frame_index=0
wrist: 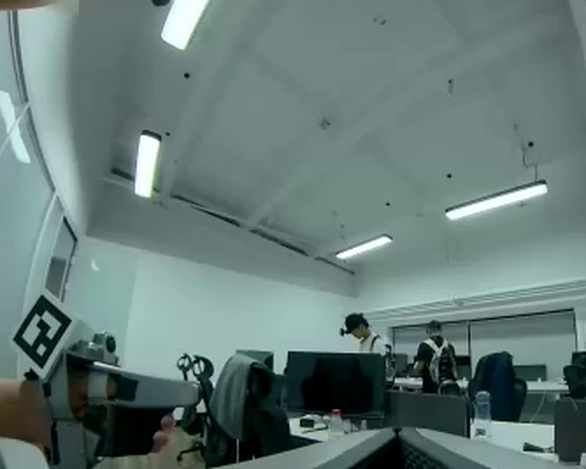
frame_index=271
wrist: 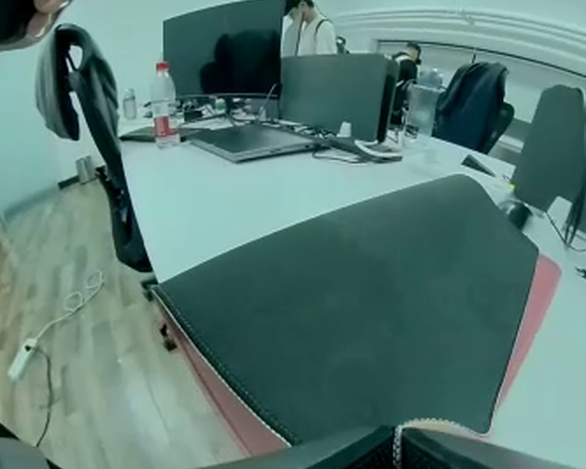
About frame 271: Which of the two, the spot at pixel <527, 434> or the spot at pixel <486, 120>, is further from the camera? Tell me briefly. Probably the spot at pixel <486, 120>.
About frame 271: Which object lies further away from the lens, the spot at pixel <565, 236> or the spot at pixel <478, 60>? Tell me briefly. The spot at pixel <478, 60> lies farther out.
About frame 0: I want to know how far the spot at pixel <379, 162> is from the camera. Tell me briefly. About 10.6 ft.
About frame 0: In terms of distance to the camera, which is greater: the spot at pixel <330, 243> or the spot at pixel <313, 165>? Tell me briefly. The spot at pixel <330, 243> lies farther out.
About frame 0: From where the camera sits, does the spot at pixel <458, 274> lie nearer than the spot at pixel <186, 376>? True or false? False.
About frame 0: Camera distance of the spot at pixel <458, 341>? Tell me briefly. Its depth is about 11.8 ft.
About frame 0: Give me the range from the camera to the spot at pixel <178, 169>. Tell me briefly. The camera is 13.7 ft from the spot at pixel <178, 169>.
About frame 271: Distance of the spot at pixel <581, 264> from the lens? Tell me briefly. Maybe 0.8 ft.
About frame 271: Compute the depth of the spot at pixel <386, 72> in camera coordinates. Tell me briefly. It's 2.1 ft away.
